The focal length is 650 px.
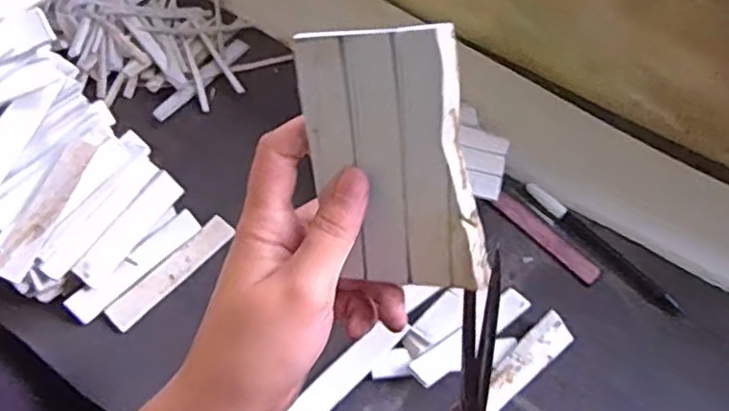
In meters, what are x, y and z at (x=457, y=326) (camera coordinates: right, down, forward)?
(0.067, 0.088, 0.470)

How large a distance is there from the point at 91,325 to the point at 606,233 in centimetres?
40.1

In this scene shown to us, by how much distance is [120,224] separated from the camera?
0.47m

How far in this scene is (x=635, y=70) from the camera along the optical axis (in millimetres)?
557

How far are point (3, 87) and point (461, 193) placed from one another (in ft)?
1.08

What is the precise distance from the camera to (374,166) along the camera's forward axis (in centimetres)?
26.6

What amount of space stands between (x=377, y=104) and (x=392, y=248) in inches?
2.49

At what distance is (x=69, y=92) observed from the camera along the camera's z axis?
1.542 feet

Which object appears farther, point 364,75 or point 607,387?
point 607,387

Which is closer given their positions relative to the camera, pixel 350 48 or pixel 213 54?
pixel 350 48

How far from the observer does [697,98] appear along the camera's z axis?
54.2cm

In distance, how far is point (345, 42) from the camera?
24.6 cm

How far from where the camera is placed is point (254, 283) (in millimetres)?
258

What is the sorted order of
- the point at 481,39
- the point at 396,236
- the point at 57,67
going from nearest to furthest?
the point at 396,236 < the point at 57,67 < the point at 481,39

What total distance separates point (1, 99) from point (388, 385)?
0.32 metres

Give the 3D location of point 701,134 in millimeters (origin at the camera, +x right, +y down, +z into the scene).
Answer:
(293, -61, 564)

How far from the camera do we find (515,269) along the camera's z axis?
19.82 inches

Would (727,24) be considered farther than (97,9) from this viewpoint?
No

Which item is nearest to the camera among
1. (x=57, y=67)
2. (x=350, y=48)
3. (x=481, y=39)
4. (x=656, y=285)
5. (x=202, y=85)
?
(x=350, y=48)

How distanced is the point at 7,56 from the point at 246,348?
0.29m

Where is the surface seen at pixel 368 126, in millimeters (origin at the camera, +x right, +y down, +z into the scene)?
(2, -32, 259)

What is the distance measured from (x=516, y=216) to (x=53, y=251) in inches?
13.70

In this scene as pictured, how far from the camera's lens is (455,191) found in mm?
259
